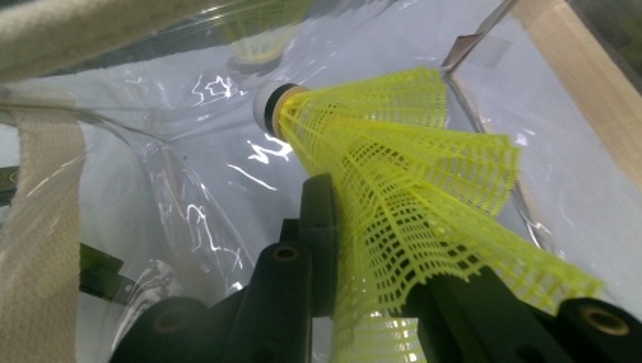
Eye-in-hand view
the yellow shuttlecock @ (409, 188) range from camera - 86 millimetres
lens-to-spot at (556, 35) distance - 334 millimetres
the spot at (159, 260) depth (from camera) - 210 millimetres
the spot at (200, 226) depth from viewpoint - 215 millimetres
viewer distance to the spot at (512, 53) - 293 millimetres
